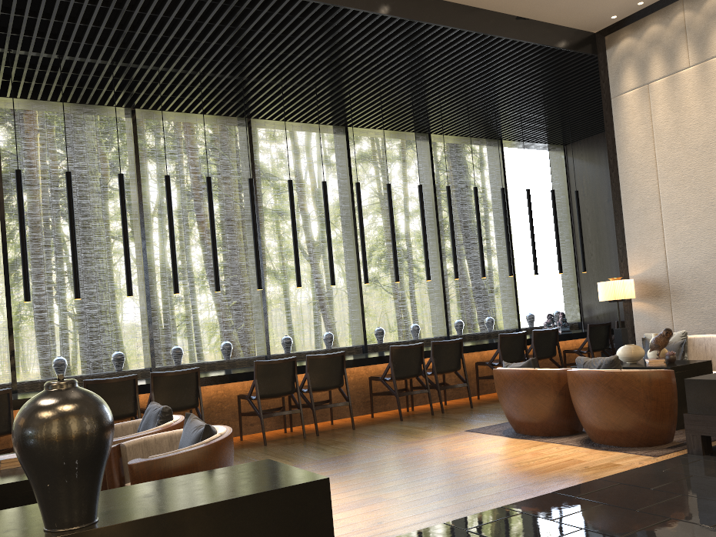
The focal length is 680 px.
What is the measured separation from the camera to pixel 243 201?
9004 mm

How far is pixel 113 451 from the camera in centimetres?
363

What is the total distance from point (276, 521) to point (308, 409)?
5372 millimetres

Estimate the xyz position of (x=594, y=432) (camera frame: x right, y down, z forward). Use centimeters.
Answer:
(182, 126, 518)

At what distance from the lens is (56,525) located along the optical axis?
2.11m

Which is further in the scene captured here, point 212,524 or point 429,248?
point 429,248

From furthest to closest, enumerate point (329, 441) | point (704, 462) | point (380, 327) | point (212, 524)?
point (380, 327) > point (329, 441) > point (704, 462) > point (212, 524)

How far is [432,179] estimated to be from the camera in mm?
10608

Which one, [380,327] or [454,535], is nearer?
[454,535]

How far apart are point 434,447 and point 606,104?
457cm

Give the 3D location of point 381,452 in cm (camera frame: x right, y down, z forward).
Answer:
(20, 155, 566)

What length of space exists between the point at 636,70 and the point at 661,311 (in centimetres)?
263

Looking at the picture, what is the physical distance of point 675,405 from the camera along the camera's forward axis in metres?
5.01

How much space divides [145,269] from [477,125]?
542 centimetres

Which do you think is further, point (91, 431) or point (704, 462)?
point (704, 462)

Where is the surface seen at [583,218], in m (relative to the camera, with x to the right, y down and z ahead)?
(3.92, -0.87, 11.94)

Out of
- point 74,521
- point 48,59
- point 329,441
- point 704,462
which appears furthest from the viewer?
point 48,59

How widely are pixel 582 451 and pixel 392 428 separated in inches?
91.5

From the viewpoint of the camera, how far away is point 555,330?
8.79m

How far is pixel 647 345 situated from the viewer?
22.3ft

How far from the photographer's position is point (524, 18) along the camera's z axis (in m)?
7.39

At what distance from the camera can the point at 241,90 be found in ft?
26.4

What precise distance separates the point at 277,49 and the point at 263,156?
2267 millimetres
